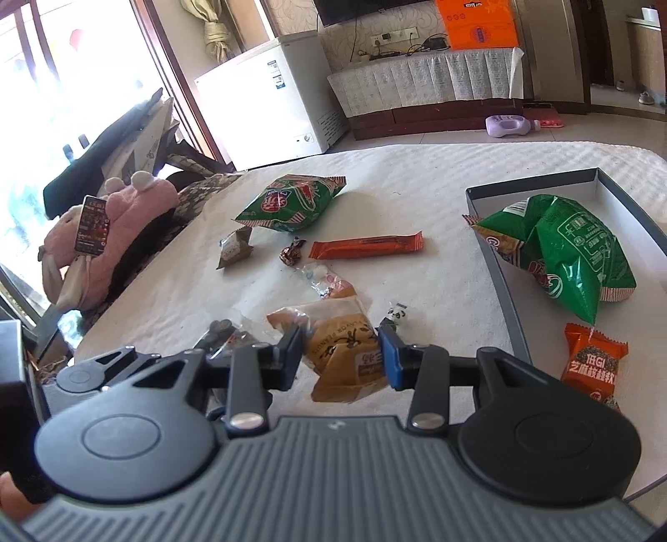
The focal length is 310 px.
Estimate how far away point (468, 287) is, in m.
0.253
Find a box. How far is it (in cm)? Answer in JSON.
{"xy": [536, 320], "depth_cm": 20.0}
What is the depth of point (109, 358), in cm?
18.6
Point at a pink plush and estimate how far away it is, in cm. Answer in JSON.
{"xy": [149, 196], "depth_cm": 59.2}
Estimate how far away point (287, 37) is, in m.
1.579
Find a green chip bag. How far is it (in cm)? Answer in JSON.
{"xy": [547, 236], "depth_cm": 16.7}
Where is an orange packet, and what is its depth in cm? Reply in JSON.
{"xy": [383, 245], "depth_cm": 32.0}
